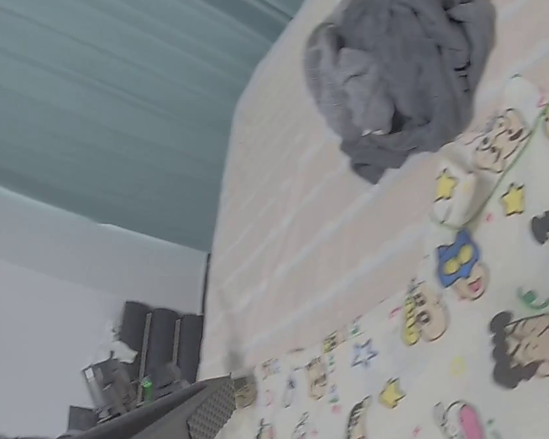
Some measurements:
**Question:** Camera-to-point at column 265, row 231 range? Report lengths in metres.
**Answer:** roughly 0.59m

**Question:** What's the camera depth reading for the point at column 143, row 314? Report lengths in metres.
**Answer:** roughly 2.08m

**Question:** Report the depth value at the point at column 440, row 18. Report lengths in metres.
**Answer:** roughly 0.23m

